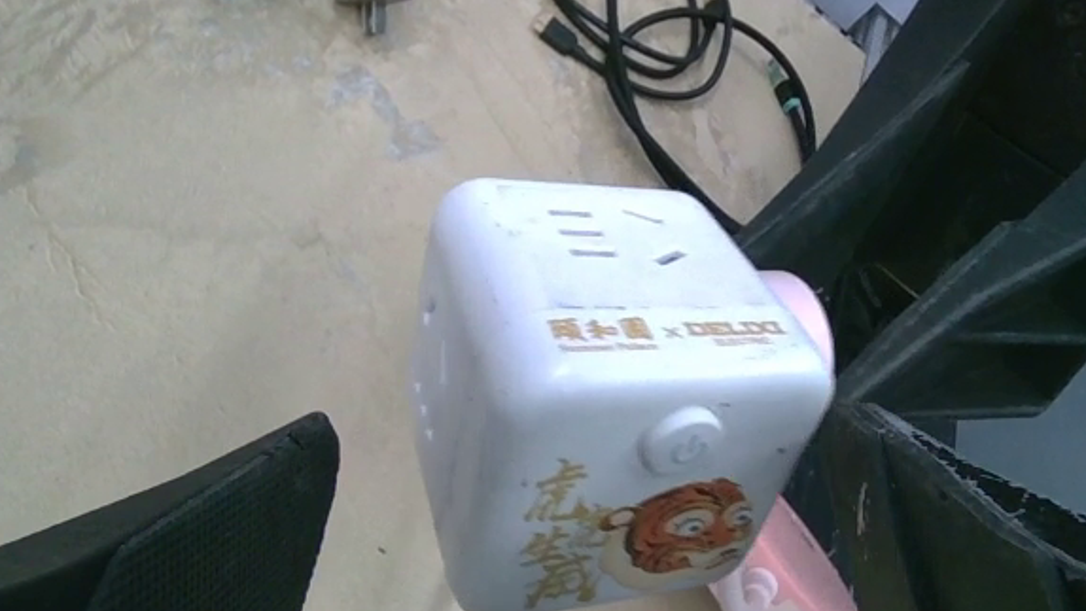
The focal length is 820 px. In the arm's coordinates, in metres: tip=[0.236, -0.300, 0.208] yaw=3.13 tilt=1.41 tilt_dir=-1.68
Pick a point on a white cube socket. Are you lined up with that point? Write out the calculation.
White cube socket: at (621, 373)
Where the gripper would land, going straight down: (593, 420)
Offset right in the picture ≈ -0.015 m (measured in the arm's xy plane; from this camera angle, the point appears right of the landing spot)
Offset up in the picture ≈ -0.008 m (measured in the arm's xy plane; from this camera angle, the point appears above the landing spot)
Picture right, in the arm's axes = (cos(yaw), sin(yaw)) = (cos(3.13), sin(3.13)) = (-1.000, 0.012)
Picture up, in the arm's axes = (-sin(yaw), cos(yaw)) = (-0.012, -1.000)
Move = offset right · picture right + offset up · picture up = -0.015 · (-1.000, 0.012) + (-0.008) · (-0.012, -1.000) = (0.015, 0.008) m
Goal = tip + move = (0.236, -0.300) + (0.015, 0.008) = (0.251, -0.292) m
Distance to move = √(0.015² + 0.008²) = 0.017 m
Lined up (within 0.02 m)? 0.017 < 0.02, so yes
